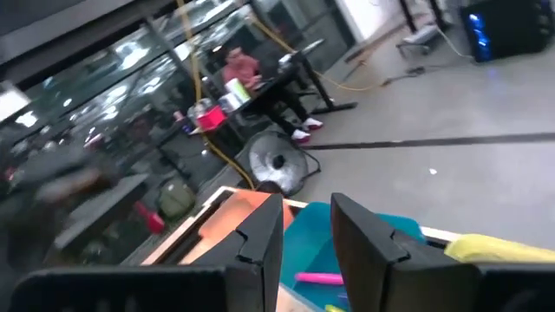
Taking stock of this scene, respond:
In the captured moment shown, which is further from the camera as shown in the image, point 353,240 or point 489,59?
point 489,59

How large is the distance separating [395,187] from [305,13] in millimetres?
3335

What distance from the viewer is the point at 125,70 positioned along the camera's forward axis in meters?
3.245

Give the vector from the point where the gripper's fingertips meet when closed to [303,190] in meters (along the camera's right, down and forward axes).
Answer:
(0.165, 0.255, 2.168)

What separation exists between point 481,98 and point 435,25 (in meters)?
1.642

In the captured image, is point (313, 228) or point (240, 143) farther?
point (240, 143)

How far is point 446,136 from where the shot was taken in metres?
1.797

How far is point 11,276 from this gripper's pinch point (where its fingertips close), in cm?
19.8

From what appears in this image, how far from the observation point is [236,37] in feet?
12.145

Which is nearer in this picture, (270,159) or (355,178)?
(355,178)

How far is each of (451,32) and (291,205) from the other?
3.296 meters

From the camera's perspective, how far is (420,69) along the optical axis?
285.9cm

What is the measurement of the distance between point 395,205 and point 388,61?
2640 millimetres

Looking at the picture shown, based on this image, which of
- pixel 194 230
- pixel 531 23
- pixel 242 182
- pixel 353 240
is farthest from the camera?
pixel 242 182

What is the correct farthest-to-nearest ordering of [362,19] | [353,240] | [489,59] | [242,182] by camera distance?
[362,19] > [242,182] > [489,59] > [353,240]

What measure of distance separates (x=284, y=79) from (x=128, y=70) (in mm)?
1891

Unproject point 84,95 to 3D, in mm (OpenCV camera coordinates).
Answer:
(-2199, -674, 3098)

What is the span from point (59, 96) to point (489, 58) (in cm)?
412.2

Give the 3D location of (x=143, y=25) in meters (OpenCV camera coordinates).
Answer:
(-1.618, -1.526, 3.253)

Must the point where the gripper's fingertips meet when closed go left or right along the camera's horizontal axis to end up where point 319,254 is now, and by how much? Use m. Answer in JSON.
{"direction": "right", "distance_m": 0.045}

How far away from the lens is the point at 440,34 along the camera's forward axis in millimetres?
3062

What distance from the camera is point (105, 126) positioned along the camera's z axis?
126.48 inches

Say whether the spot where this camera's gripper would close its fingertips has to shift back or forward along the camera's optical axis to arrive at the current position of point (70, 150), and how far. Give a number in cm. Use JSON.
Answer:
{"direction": "forward", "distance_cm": 8.0}

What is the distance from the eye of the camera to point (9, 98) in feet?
8.772

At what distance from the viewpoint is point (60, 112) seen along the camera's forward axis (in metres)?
3.006

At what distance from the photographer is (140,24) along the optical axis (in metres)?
3.231

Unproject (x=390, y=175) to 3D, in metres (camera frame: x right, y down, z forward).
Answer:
(0.695, 0.123, 1.803)
